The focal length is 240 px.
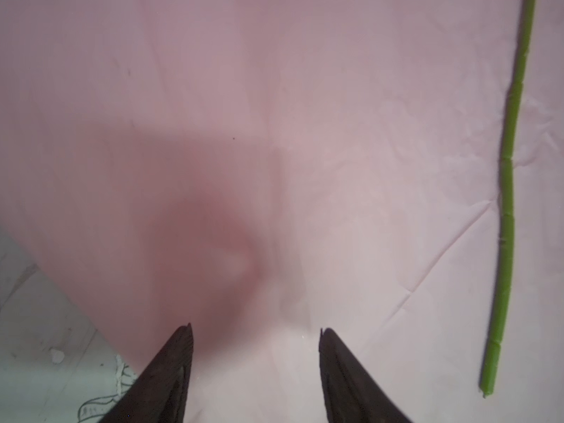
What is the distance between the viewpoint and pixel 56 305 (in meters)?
0.093

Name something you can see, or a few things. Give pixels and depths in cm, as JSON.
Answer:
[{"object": "printed table mat", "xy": [2, 348], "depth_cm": 8.7}]

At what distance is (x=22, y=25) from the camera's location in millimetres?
85

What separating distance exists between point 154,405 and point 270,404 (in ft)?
0.283

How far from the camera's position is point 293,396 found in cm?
13.1

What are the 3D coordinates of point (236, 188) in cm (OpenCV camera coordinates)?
(-2.4, -1.1, 11.6)

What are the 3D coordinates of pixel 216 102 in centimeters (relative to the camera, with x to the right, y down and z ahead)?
(-3.3, -5.0, 11.1)

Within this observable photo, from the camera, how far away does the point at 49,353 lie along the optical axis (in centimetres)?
9.3

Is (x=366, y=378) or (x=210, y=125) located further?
(x=210, y=125)

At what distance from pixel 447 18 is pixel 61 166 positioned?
225 mm

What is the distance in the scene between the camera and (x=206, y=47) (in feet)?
0.357

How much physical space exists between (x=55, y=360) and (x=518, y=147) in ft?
0.941

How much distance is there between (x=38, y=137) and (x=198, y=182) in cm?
6.8

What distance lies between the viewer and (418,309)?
0.156 m

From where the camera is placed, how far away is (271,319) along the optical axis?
0.412ft

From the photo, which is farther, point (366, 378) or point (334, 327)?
point (334, 327)

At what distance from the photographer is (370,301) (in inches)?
5.68

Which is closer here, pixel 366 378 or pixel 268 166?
pixel 366 378
